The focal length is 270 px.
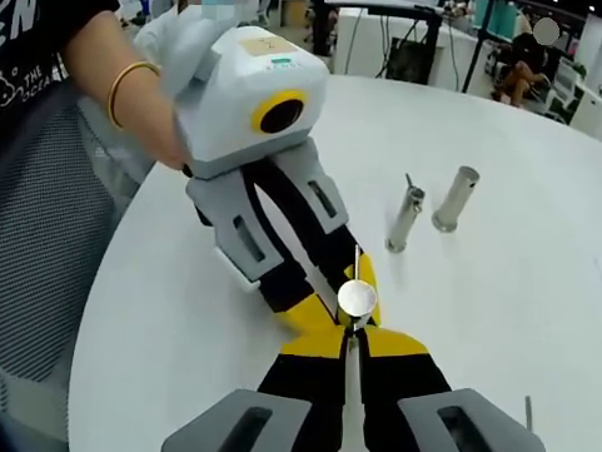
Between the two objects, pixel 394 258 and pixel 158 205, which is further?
pixel 158 205

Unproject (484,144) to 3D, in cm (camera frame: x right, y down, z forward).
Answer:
(28.2, -12.5, 32.4)

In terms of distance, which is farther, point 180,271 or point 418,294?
point 180,271

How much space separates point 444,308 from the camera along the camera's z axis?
177 mm

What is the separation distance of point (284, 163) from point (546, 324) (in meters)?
0.262

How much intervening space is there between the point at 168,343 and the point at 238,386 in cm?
6.2

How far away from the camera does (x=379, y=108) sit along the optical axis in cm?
38.1

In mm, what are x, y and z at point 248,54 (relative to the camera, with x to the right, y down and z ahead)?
(-24, -69, 91)

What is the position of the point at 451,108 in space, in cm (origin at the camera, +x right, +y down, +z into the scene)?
(27.4, -21.9, 39.9)

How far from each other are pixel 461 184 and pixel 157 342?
272 mm

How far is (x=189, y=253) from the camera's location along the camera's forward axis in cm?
21.8

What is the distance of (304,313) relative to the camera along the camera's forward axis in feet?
0.438

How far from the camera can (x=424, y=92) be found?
0.441 metres

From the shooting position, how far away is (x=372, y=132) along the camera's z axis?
33.3 cm

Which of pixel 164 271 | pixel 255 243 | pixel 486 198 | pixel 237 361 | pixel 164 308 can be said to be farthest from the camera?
pixel 486 198

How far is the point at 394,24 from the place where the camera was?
1.357 m

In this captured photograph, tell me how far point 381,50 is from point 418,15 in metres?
1.352

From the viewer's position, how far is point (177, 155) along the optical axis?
0.485 ft

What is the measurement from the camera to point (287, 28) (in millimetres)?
3923

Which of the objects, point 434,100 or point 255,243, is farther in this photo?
point 434,100

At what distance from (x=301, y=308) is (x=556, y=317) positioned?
240mm

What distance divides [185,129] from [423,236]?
208mm

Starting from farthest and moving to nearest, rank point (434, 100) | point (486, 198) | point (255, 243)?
point (434, 100) > point (486, 198) > point (255, 243)
